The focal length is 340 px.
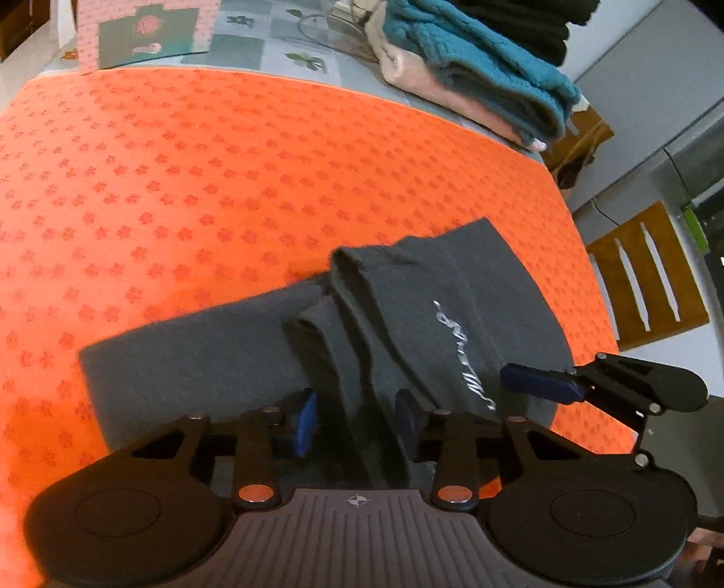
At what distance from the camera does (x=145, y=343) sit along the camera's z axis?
4.93 inches

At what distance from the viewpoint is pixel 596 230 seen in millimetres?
1003

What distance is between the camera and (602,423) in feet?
1.03

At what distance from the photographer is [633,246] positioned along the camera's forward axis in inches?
31.74

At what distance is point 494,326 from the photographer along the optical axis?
0.23 m

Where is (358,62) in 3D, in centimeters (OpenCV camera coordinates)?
(0.2, -35.6, 38.7)

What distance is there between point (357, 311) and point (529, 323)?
0.508 ft

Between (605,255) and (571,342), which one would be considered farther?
(605,255)

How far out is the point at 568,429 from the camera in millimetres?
280

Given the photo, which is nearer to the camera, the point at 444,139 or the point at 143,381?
the point at 143,381

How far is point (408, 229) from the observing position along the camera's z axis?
28.2 centimetres

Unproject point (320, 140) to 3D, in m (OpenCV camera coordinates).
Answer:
(-0.034, -0.157, 0.282)

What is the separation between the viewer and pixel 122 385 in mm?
116

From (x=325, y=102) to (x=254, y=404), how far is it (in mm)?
314

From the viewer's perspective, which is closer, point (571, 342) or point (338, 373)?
point (338, 373)

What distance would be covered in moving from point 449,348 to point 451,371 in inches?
0.56

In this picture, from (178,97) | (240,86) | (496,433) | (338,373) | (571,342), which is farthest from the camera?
(571,342)

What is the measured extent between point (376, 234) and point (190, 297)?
0.15 meters

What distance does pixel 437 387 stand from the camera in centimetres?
18.6

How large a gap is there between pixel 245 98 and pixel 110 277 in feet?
0.71

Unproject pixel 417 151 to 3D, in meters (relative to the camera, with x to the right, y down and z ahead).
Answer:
(0.066, -0.175, 0.337)

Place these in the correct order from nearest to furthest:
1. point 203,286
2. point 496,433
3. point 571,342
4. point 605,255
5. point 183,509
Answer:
point 183,509, point 496,433, point 203,286, point 571,342, point 605,255

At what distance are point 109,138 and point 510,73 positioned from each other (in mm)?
476
